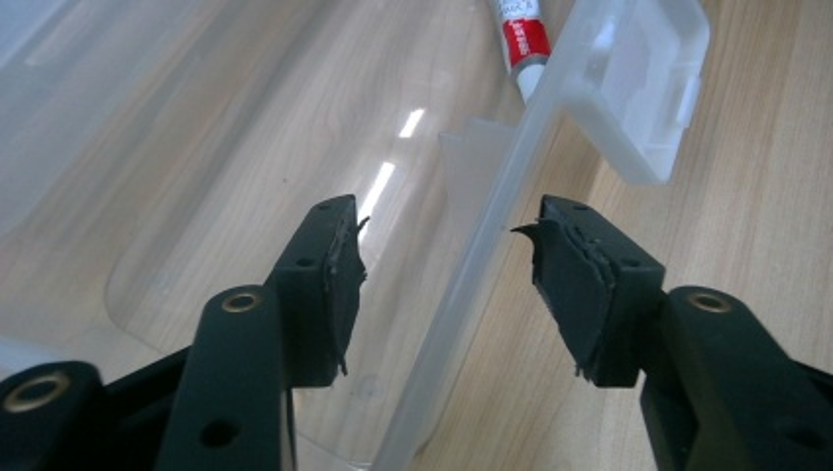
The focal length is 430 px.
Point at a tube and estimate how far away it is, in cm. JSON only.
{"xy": [525, 42], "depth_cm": 20.1}
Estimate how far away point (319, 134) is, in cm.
22.5
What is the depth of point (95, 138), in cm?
24.8
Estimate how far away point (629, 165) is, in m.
0.133
